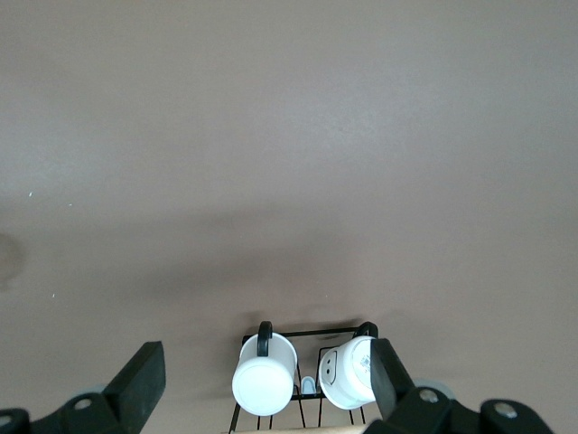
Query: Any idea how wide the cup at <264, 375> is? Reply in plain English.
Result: Around 8 centimetres, I'd say.
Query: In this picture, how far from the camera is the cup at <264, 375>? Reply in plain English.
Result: It's 48 centimetres away.
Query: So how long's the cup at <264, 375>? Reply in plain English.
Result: About 12 centimetres, I think.
